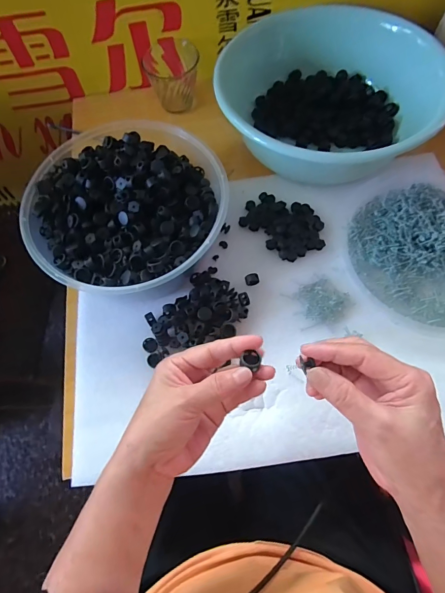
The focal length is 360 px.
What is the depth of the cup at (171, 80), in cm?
59.3
